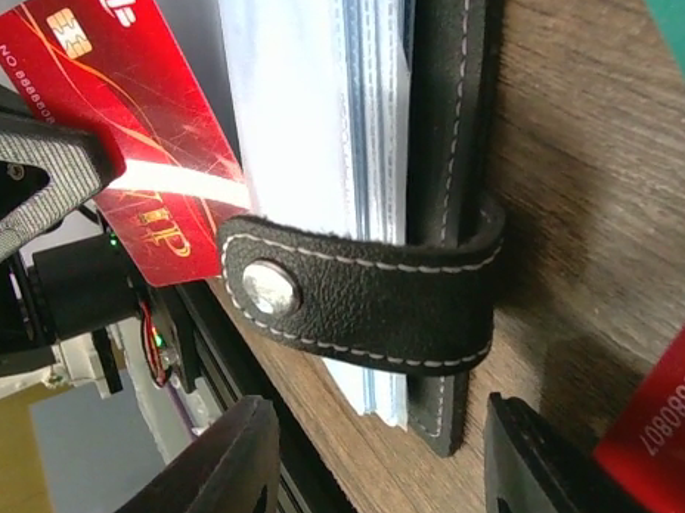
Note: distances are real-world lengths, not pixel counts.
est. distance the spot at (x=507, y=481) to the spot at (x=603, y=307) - 3 cm
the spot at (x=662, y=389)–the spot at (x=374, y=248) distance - 4 cm
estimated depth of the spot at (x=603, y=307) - 8 cm
